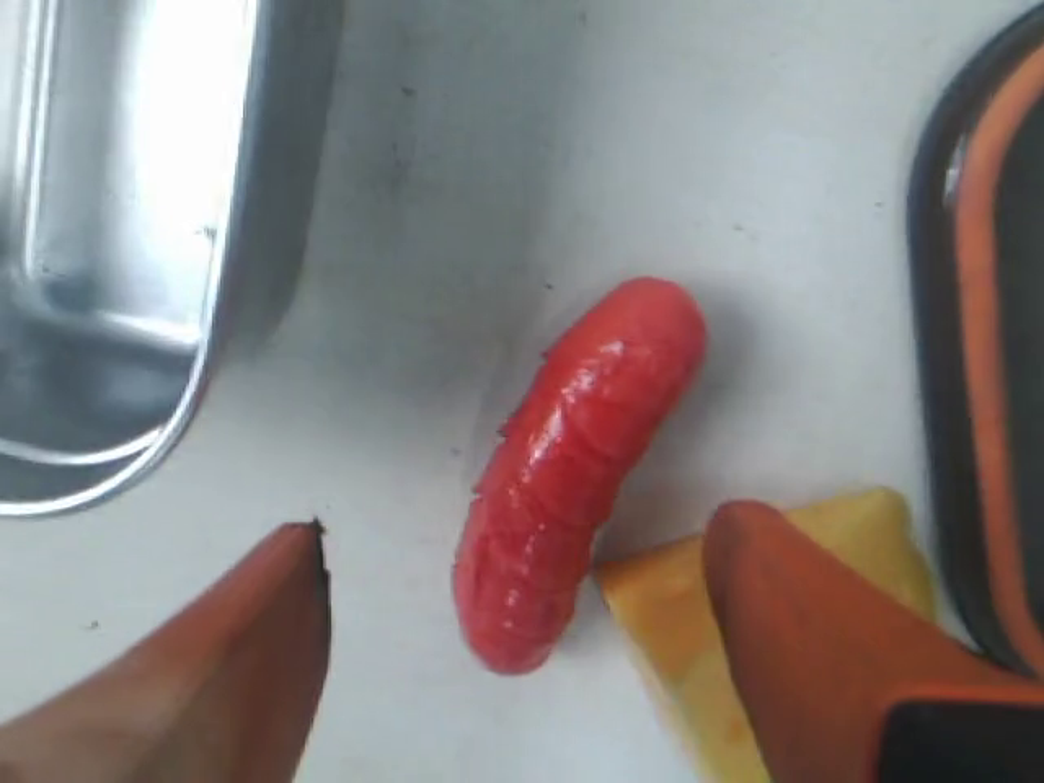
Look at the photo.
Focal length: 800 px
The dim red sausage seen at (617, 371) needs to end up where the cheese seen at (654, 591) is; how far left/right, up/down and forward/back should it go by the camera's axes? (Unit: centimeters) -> right by 0.9, then down by 4.6, then forward by 1.3
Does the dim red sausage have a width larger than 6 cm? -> Nope
